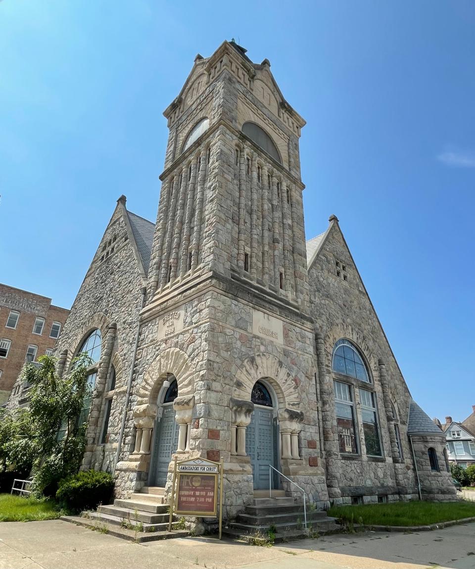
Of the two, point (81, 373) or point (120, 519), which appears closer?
point (120, 519)

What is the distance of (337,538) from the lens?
8.20 meters

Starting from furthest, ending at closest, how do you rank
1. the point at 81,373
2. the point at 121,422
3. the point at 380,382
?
the point at 380,382 → the point at 81,373 → the point at 121,422

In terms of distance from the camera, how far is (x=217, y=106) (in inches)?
575

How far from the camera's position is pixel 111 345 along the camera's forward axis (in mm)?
15281

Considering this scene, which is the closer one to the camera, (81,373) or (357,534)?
(357,534)

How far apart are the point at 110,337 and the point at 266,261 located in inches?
285

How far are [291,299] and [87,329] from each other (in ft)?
33.8

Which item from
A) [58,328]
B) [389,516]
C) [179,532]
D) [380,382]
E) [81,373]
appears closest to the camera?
[179,532]

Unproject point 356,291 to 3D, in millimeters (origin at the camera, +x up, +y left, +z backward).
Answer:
(-355, -6301, -19812)

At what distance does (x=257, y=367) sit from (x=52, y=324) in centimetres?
3523

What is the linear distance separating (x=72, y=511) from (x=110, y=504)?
1.03 m

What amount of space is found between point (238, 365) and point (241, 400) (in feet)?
3.08

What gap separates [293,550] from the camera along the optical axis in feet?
22.4

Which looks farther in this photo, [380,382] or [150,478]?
[380,382]

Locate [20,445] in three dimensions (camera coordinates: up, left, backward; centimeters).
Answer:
(-601, 812, -1395)

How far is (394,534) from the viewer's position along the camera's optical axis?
884 centimetres

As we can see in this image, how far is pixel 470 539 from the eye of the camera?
8.55 m

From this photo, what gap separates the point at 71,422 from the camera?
14.8 metres

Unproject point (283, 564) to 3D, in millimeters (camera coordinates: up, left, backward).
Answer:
(-4367, -713, -5805)

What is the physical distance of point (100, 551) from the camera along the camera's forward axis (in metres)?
6.29

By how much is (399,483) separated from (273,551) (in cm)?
1193

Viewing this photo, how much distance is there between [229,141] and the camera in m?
13.9
